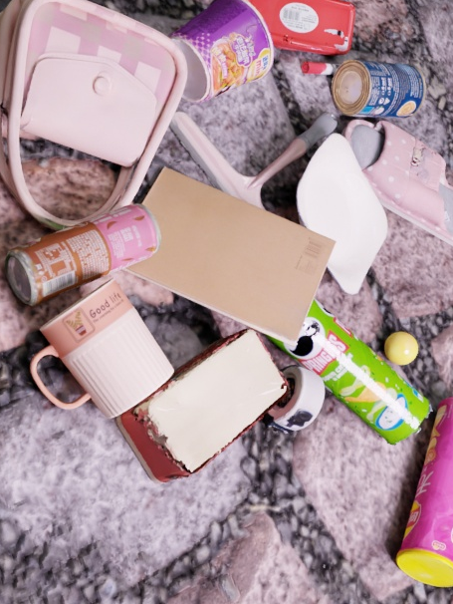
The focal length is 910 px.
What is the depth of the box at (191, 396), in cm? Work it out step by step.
Edge pixels: (138, 458), (270, 352)
Physical size parallel to the image plane: about 16.7 cm
Size in pixels = sqrt((270 - 138)^2 + (458 - 352)^2) = 169 px
Distance from the camera = focal length * physical size / size in pixels = 910 * 16.7 / 169 = 89.9 cm
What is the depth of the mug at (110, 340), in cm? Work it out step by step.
Edge pixels: (39, 390), (143, 320)
Physical size parallel to the image plane: about 11.7 cm
Size in pixels = sqrt((143 - 39)^2 + (390 - 320)^2) = 125 px
Distance from the camera = focal length * physical size / size in pixels = 910 * 11.7 / 125 = 85.2 cm
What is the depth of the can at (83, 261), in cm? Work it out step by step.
Edge pixels: (8, 284), (157, 223)
Physical size parallel to the image plane: about 15.5 cm
Size in pixels = sqrt((157 - 8)^2 + (284 - 223)^2) = 161 px
Distance from the camera = focal length * physical size / size in pixels = 910 * 15.5 / 161 = 87.6 cm
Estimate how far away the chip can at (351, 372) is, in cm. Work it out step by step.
Edge pixels: (302, 326), (420, 428)
Physical size parallel to the image plane: about 17.5 cm
Size in pixels = sqrt((420 - 302)^2 + (428 - 326)^2) = 156 px
Distance from the camera = focal length * physical size / size in pixels = 910 * 17.5 / 156 = 102.1 cm
